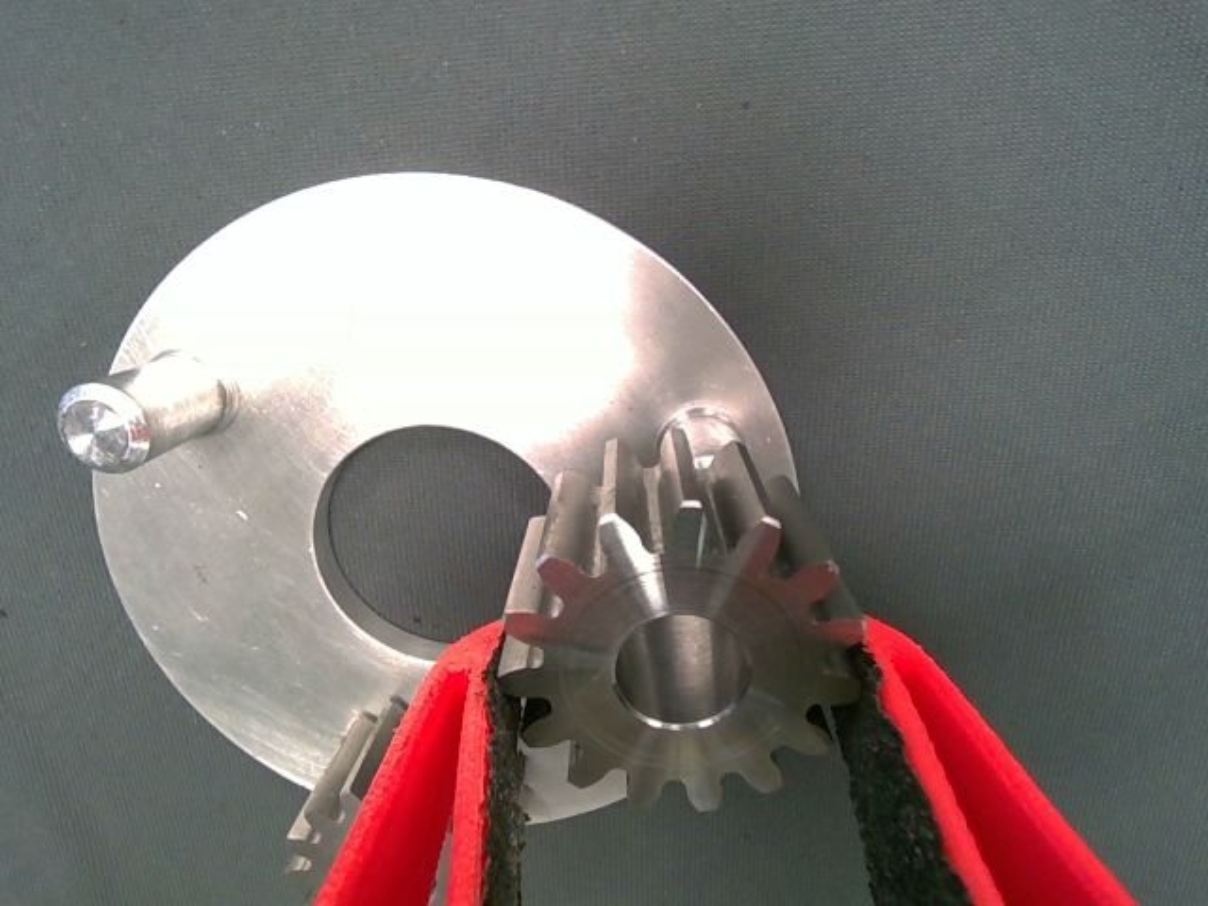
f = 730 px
<question>How wide is the planetary gear from the gripper's point of view?
A. 4 centimeters B. 8 centimeters</question>
<answer>A. 4 centimeters</answer>
<question>How far does the round silver disc lie from the point of view of this shot?
A. 27 centimeters B. 6 centimeters C. 13 centimeters</question>
<answer>C. 13 centimeters</answer>
<question>For this image, determine the depth of the planetary gear.
A. 5 centimeters B. 9 centimeters</question>
<answer>B. 9 centimeters</answer>
